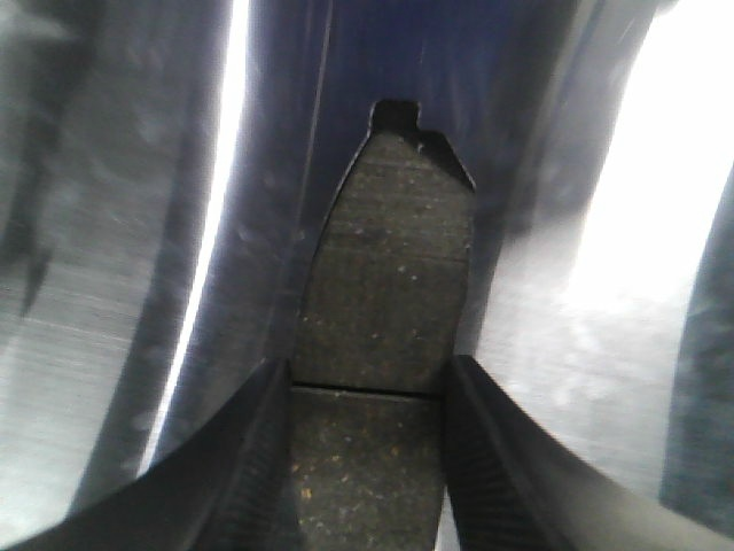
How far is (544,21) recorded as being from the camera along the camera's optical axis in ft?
0.71

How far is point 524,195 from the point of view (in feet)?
0.70

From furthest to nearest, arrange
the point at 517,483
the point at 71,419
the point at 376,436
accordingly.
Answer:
the point at 71,419
the point at 376,436
the point at 517,483

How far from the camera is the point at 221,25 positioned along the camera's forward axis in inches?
8.56

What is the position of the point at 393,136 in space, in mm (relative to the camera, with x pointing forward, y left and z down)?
(155, -8, -33)

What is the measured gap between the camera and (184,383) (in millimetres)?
207

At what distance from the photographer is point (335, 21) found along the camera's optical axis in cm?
21.8

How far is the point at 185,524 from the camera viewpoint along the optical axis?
2.43 inches

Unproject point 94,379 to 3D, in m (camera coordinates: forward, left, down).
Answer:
(0.208, 0.099, 0.045)

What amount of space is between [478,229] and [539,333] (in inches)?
1.74

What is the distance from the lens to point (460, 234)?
0.436 ft

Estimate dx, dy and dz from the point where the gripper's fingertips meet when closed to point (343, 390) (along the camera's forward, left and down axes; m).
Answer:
(-0.003, 0.005, -0.002)

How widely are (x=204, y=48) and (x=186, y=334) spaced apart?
0.11 metres

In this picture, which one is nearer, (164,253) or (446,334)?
(446,334)

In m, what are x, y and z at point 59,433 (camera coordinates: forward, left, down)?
(0.206, 0.111, 0.064)

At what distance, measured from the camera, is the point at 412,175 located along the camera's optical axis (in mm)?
149

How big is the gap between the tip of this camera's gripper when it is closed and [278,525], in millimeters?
38

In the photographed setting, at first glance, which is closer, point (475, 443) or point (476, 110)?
point (475, 443)

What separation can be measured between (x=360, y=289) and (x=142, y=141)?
132 mm

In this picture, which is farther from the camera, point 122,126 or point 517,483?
point 122,126

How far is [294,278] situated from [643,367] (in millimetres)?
131

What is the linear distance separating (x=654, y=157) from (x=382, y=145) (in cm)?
12.1

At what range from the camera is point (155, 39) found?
0.713ft

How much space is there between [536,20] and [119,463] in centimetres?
22.4

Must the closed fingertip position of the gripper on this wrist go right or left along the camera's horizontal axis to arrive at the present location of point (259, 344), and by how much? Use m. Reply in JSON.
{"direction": "left", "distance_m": 0.039}

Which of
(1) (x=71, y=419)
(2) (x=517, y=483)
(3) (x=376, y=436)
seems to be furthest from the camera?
(1) (x=71, y=419)

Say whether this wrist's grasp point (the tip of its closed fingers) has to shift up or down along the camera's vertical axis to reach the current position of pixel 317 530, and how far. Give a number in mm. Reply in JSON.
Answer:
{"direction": "down", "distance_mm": 26}
